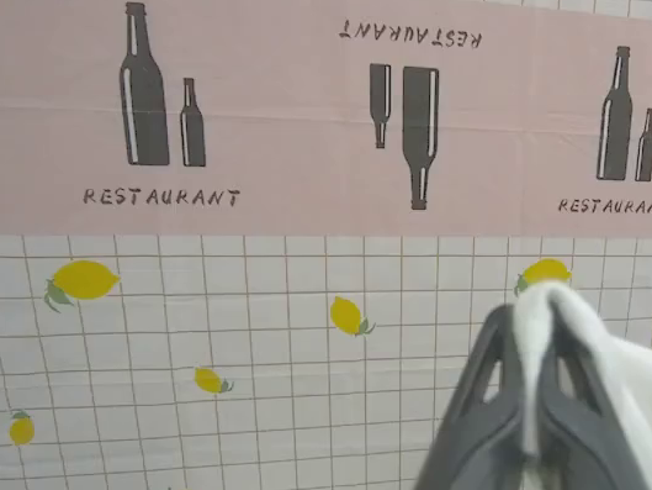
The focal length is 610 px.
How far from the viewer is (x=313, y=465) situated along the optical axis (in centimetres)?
89.6

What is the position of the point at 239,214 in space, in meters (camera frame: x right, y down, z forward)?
(-0.101, -0.038, 0.812)

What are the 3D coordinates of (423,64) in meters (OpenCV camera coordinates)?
(0.121, -0.229, 0.765)

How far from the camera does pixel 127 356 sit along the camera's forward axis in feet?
2.825

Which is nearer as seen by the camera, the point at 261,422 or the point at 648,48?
the point at 648,48

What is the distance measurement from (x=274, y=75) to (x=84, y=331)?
1.309 feet

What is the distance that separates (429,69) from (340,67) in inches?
4.29

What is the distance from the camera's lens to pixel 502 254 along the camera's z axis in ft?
2.678

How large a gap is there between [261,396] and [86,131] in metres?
0.389

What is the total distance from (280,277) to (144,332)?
0.601 ft

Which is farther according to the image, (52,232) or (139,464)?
(139,464)

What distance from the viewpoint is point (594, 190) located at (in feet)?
2.605

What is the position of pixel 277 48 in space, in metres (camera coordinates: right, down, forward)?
(-0.052, -0.232, 0.766)

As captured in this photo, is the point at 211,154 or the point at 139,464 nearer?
the point at 211,154

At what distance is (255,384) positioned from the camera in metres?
0.867

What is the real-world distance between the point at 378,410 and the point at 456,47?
0.512 meters

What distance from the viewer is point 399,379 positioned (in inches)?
33.91

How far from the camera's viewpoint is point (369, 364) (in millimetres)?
857

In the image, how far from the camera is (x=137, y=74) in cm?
77.9

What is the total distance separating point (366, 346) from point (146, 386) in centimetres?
28.8

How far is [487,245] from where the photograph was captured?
81.3 cm
